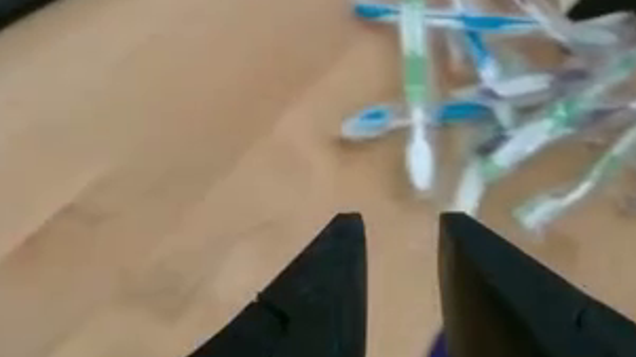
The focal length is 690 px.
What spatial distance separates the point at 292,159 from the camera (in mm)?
386

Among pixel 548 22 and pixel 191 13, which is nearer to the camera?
pixel 191 13

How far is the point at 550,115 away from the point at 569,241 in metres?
0.083

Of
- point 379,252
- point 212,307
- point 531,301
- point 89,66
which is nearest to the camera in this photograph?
point 531,301

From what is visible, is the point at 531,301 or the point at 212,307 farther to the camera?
the point at 212,307

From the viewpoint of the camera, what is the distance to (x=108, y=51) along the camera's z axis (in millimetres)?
401

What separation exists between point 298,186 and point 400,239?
62 millimetres

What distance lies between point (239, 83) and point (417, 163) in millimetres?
118

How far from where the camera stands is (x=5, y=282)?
300 millimetres

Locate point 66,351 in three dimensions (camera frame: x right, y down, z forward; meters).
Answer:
(-0.103, 0.070, 0.289)

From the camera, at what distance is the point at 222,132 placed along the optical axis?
38.5 cm

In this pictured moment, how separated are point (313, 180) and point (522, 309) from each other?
1.011ft

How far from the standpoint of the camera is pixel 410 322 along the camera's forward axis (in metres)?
0.341

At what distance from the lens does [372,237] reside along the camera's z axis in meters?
0.366

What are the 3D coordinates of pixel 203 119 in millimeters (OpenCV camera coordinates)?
(-64, -34, 387)

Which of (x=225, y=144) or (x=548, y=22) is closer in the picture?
(x=225, y=144)

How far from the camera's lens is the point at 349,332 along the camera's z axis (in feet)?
0.232

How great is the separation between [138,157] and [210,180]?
0.039m

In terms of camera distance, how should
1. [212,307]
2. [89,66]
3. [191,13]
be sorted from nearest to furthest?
[212,307] → [89,66] → [191,13]

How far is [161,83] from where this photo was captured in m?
0.396

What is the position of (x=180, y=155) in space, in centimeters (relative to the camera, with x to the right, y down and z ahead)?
(-7.3, -1.3, 36.8)

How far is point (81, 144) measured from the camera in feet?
1.164

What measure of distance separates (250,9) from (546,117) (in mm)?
208
